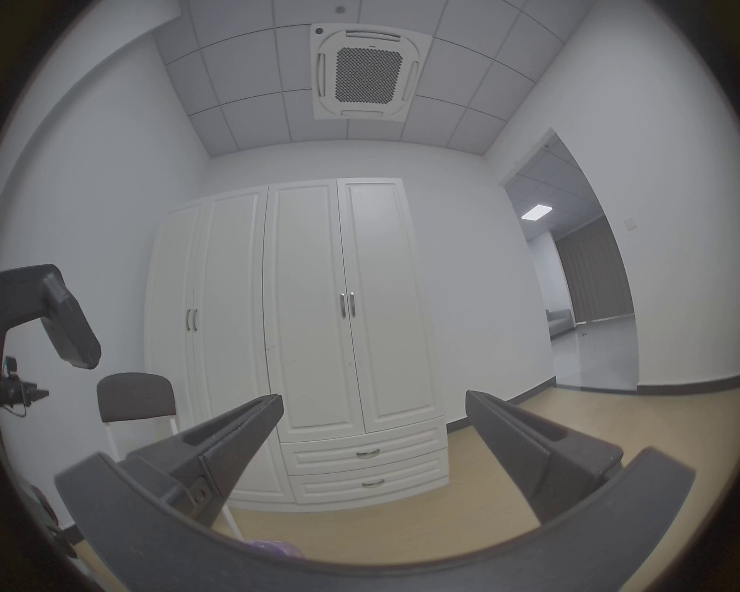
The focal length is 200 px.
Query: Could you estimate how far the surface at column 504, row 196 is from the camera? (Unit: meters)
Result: 2.011 m
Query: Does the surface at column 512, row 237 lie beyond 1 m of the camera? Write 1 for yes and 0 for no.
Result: 1
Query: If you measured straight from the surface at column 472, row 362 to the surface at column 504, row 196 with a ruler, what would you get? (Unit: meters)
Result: 2.020 m
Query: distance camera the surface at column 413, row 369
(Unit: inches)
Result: 35.3 in
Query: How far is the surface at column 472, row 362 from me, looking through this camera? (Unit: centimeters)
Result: 148.8 cm
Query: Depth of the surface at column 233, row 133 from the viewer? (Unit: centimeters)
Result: 144.3 cm
